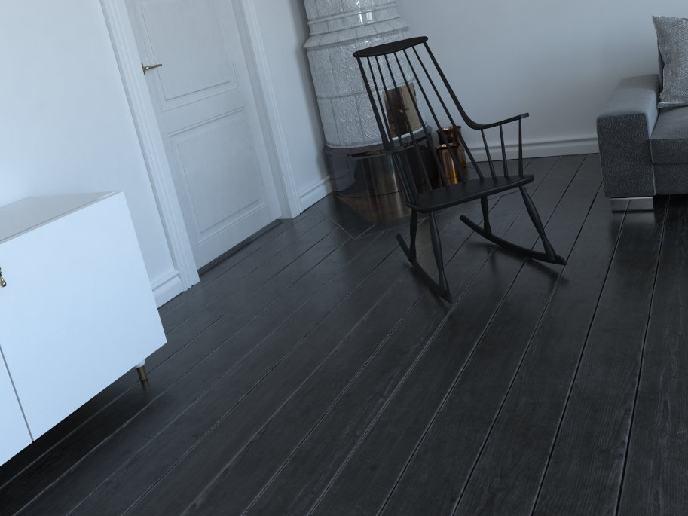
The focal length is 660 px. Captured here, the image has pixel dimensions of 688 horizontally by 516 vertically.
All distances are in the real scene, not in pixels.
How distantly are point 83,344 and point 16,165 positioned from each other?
0.87 metres

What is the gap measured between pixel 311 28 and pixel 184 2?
0.99 metres

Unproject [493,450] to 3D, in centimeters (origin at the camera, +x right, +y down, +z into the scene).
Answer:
(39, 50, 184)

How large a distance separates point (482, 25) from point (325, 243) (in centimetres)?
186

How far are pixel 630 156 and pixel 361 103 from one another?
171cm

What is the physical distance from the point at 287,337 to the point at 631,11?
9.33 ft

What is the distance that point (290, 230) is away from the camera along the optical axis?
4015mm

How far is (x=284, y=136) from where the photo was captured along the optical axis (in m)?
4.15

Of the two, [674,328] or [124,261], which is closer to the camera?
[674,328]

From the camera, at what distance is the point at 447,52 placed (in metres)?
4.42

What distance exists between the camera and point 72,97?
2.83 metres

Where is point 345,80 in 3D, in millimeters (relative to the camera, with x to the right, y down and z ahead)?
(10, -1125, 4111)

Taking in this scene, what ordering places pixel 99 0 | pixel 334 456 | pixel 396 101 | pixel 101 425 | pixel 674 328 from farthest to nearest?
pixel 396 101, pixel 99 0, pixel 101 425, pixel 674 328, pixel 334 456

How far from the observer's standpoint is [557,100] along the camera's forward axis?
422 centimetres

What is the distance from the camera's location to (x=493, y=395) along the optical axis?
2065mm

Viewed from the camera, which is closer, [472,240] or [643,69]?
[472,240]

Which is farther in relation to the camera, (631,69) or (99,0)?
(631,69)

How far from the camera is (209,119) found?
145 inches

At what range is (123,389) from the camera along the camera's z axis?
2577mm

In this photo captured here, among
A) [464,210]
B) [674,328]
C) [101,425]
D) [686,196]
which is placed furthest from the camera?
[464,210]

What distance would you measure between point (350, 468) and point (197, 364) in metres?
0.97

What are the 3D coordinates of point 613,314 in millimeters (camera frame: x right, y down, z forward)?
(930, 191, 2344)

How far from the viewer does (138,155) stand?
125 inches
